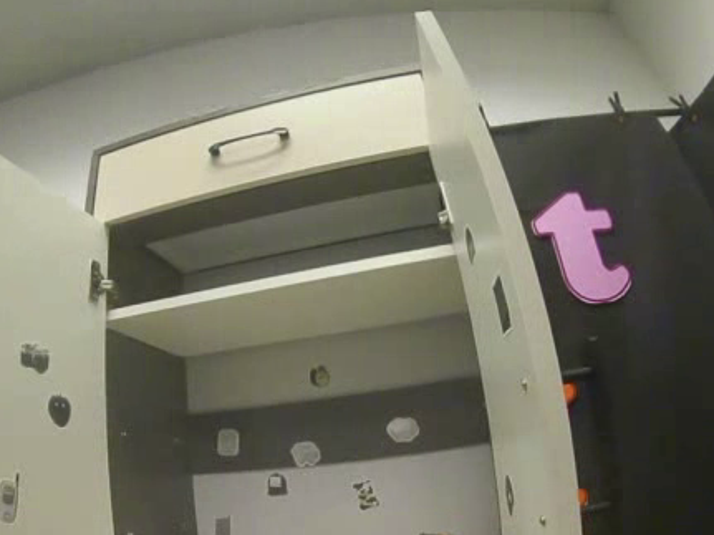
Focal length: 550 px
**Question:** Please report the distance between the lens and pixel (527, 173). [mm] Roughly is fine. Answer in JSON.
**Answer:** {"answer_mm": 1235}

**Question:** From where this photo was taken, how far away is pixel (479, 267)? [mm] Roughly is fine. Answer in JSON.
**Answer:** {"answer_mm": 482}

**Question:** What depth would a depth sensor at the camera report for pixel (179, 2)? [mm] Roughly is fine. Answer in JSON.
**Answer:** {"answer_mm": 1978}

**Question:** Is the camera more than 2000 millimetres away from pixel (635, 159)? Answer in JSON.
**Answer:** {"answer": false}

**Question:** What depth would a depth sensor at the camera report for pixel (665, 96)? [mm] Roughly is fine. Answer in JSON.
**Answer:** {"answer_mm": 1914}

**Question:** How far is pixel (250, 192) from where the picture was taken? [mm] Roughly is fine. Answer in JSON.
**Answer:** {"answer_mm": 732}

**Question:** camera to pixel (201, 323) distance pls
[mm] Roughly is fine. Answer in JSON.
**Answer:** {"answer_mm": 755}

